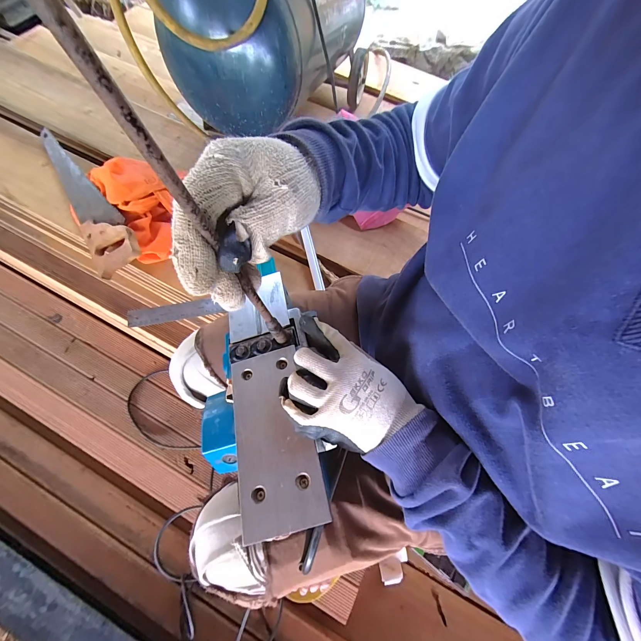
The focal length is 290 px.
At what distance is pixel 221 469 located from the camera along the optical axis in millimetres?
305

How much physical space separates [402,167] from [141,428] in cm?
83.7

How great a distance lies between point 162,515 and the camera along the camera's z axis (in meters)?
0.688

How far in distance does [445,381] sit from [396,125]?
10.88 inches

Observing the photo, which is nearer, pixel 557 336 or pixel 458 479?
pixel 557 336

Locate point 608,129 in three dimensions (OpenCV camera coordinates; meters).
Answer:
(0.157, -0.105, 0.160)

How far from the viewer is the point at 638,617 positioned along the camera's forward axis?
0.198m

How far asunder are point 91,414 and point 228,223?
0.846 meters

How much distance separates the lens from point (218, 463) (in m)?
0.301

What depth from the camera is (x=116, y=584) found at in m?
0.630

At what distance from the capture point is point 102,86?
10.8 cm

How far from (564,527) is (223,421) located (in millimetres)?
289

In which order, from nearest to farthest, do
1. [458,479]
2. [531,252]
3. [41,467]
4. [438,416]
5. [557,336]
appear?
1. [557,336]
2. [531,252]
3. [458,479]
4. [438,416]
5. [41,467]

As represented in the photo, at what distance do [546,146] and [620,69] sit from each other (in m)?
0.042

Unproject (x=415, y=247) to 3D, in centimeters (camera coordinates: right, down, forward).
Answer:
(22.1, -16.9, 67.5)

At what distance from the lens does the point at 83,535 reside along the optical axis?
26.30 inches

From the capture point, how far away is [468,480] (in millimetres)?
240

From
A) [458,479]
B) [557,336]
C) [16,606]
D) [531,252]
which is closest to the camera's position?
[557,336]

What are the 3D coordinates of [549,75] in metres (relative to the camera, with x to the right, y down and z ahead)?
(0.143, -0.153, 0.182)

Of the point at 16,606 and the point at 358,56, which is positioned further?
the point at 358,56

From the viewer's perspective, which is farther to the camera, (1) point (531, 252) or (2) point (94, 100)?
(2) point (94, 100)

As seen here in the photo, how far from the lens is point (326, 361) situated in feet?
0.878

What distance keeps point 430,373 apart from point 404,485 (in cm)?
10.3
